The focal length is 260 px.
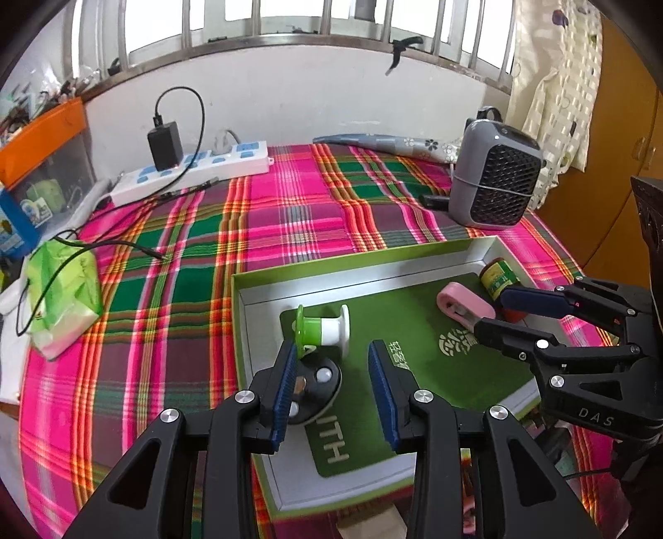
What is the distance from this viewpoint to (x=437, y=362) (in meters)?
0.16

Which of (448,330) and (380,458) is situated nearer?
(380,458)

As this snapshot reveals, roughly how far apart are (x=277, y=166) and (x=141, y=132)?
34.3 cm

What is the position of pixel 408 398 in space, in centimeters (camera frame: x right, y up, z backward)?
(2.6, -3.9, -7.7)

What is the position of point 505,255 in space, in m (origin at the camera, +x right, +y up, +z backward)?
(0.166, 0.025, -0.201)

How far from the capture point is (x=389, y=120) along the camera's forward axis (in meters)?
0.51

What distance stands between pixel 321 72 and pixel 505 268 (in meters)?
0.49

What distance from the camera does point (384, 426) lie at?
0.08m

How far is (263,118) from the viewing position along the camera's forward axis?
0.43m

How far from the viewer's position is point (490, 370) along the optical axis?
0.16 metres

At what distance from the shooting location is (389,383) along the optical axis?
84 mm

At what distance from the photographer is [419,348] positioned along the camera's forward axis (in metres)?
0.17

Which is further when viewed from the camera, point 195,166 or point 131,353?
point 195,166

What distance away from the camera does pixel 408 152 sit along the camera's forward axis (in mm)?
378

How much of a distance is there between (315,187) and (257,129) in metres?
0.28

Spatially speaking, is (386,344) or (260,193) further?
(260,193)

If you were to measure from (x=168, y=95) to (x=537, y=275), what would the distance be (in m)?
0.67

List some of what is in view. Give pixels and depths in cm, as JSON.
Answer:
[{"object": "plaid-covered desk", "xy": [290, 199], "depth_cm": 28.3}, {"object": "green-lined tray", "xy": [365, 265], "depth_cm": 18.7}]
